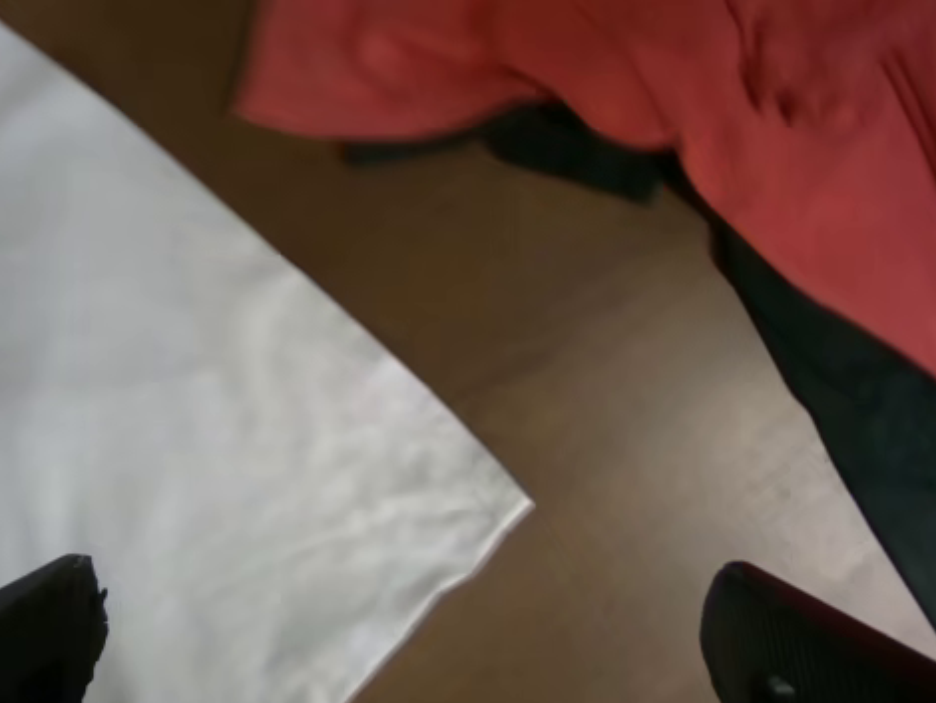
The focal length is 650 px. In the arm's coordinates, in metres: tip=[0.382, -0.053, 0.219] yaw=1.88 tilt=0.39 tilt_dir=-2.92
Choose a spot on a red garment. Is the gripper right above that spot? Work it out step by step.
Red garment: at (843, 110)
Going straight down, the gripper lands at: (388, 410)
Offset right in the picture ≈ 0.219 m
Offset up in the picture ≈ 0.147 m
Picture right, in the arm's axes = (cos(yaw), sin(yaw)) = (cos(1.88), sin(1.88)) = (-0.304, 0.953)
Picture up, in the arm's axes = (-sin(yaw), cos(yaw)) = (-0.953, -0.304)
Move = offset right · picture right + offset up · picture up = 0.219 · (-0.304, 0.953) + 0.147 · (-0.953, -0.304) = (-0.207, 0.164) m
Target = tip + move = (0.382, -0.053) + (-0.207, 0.164) = (0.175, 0.111) m
Length of the move = √((-0.207)² + 0.164²) = 0.264 m
Lined up (within 0.02 m)? 0.264 ≥ 0.02, so no
